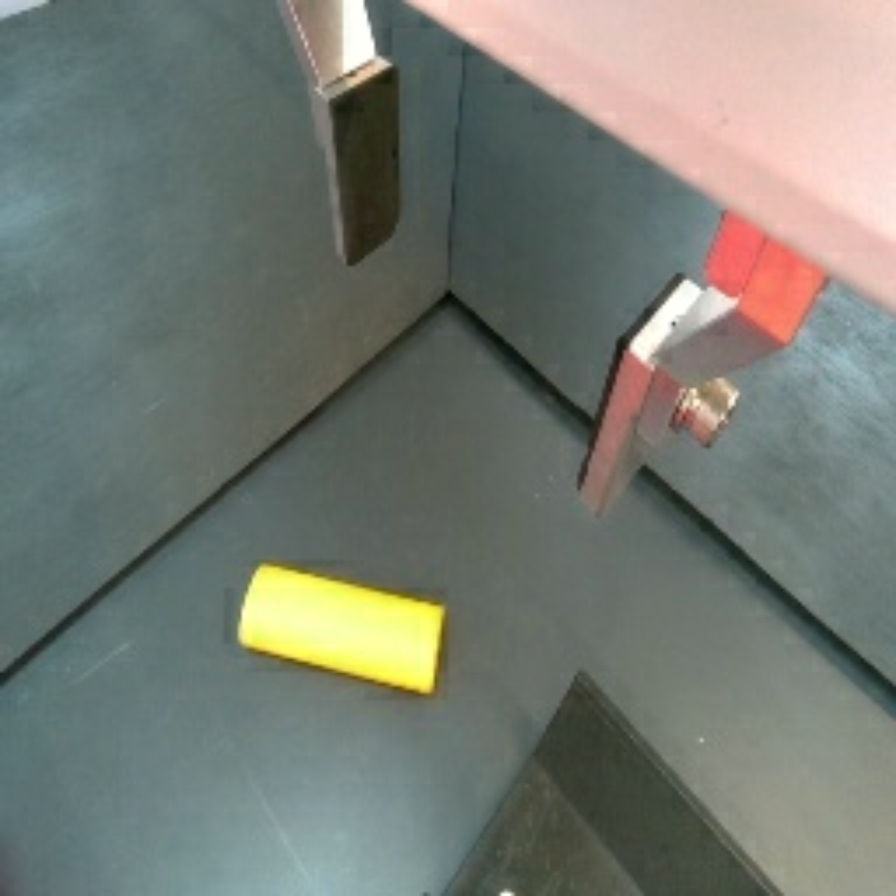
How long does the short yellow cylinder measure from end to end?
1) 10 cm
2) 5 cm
1)
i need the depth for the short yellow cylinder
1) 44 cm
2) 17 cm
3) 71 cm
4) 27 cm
4)
